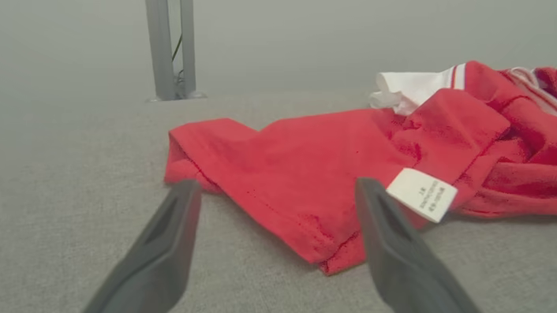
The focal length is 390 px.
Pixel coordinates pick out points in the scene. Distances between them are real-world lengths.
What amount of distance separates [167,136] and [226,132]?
0.221ft

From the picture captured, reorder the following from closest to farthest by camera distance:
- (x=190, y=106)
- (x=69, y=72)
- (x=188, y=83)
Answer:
(x=190, y=106) → (x=69, y=72) → (x=188, y=83)

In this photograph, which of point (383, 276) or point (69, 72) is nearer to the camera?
point (383, 276)

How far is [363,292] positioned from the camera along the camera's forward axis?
19.6 centimetres

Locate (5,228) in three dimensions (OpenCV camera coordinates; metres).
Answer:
(-0.154, 0.041, 0.217)

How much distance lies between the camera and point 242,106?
0.379 meters

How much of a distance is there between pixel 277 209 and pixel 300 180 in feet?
0.082

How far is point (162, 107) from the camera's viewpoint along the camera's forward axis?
1.207 ft

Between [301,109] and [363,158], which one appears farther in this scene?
[301,109]

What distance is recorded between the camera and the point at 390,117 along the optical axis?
0.309 m

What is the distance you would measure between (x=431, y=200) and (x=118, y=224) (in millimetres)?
174

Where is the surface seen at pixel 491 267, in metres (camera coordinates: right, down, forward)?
(0.122, 0.064, 0.217)

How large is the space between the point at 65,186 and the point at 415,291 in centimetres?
24.4

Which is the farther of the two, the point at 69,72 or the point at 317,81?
the point at 317,81

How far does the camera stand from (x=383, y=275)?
0.262 feet

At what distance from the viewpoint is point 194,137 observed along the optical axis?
274 mm

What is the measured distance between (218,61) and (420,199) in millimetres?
528

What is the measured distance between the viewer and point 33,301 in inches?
7.04

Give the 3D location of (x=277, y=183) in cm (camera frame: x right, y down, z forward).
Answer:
(0.0, 1.6, 23.3)

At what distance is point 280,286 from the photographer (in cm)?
19.4

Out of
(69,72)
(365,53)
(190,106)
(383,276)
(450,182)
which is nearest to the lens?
(383,276)

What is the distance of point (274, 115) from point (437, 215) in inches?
7.81

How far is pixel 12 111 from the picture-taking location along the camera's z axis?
585 millimetres
